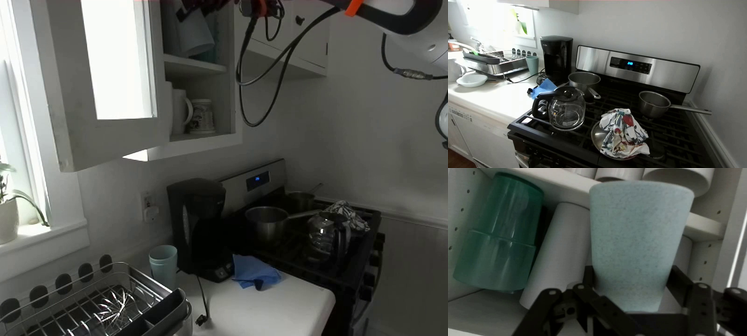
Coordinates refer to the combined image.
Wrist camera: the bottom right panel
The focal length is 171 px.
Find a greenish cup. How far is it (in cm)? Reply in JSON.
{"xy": [639, 242], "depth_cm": 11.9}
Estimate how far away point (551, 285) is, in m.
0.247
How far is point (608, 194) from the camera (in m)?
0.113
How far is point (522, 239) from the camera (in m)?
0.230
